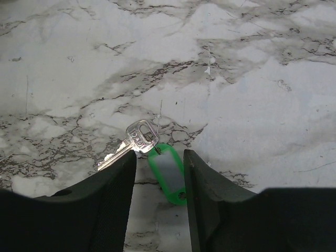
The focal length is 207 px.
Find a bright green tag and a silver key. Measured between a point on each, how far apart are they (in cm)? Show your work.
Bright green tag: pixel (169, 172), depth: about 15.7 cm
Silver key: pixel (131, 141), depth: about 16.0 cm
Gap across the image: about 3.7 cm
Depth gap = 16.0 - 15.7 = 0.3 cm
Distance = sqrt(gap across the image^2 + depth gap^2) = sqrt(3.7^2 + 0.3^2) = 3.7 cm
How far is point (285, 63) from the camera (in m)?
0.165
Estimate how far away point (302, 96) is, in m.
0.162
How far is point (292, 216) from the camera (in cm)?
3.1
